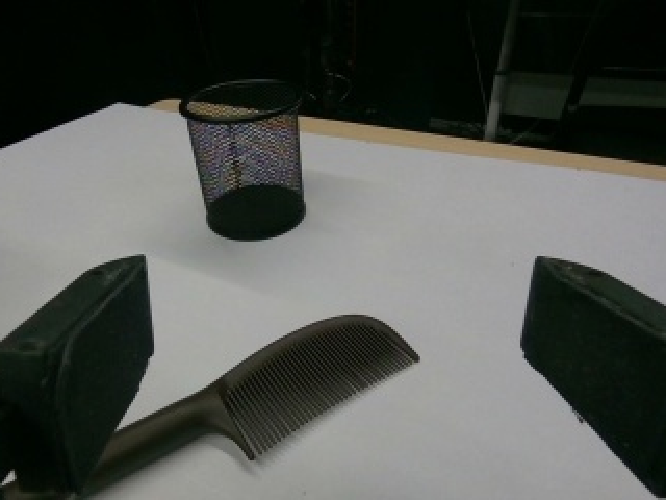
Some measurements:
Query: What's the distance to point x=257, y=267 from the camera position? No need to be exact. Spell it out.
Result: Three hundred nineteen millimetres.
Query: What's the distance to point x=319, y=46 from the camera position? No need to be exact. Spell it out.
Result: One thousand eight hundred ninety-six millimetres.
Query: What's the distance to point x=209, y=163 from the camera position? No need to be exact. Spell it out.
Result: Three hundred seventeen millimetres.
Query: What's the distance to point x=73, y=357 from the camera position? No need to be exact. Spell it out.
Result: Fifty-nine millimetres.
Query: What's the distance to point x=581, y=448 from the camera position? No need to be exact. Spell it out.
Result: Two hundred seven millimetres.
Query: What's the distance to point x=348, y=30 from the camera position? No need to be exact. Spell it out.
Result: One thousand nine hundred ninety-one millimetres.
Query: Find the depth of point x=211, y=323. No need to be exact. Spell it out.
Result: Two hundred seventy-three millimetres.
Query: I want to know how far point x=581, y=448 is from point x=319, y=46. No need to be exact. Spell it out.
Result: One thousand nine hundred forty millimetres.
